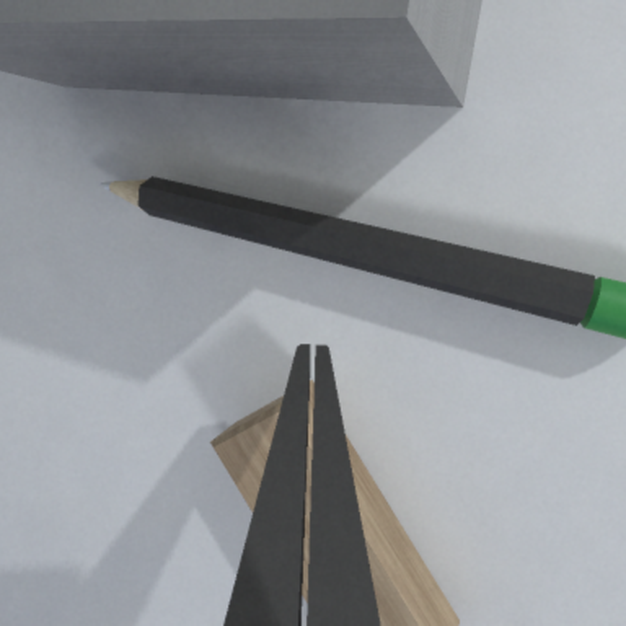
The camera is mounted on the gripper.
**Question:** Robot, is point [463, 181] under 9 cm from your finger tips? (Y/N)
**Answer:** Y

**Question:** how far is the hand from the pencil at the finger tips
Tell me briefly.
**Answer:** The separation between the fingertips and the pencil measures 2.7 cm.

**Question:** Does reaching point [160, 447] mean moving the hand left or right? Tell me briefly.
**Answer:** Relative to the gripper, point [160, 447] is on the left.

